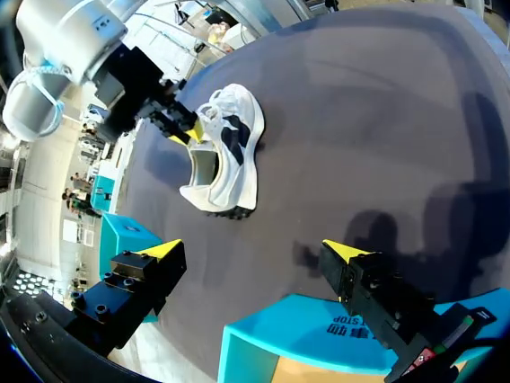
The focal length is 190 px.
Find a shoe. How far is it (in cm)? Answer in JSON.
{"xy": [222, 185], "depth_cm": 29.1}
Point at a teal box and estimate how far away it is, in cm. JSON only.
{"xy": [104, 184], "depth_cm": 122.1}
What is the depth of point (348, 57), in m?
0.293
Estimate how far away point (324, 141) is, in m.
0.284
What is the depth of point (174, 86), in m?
0.201
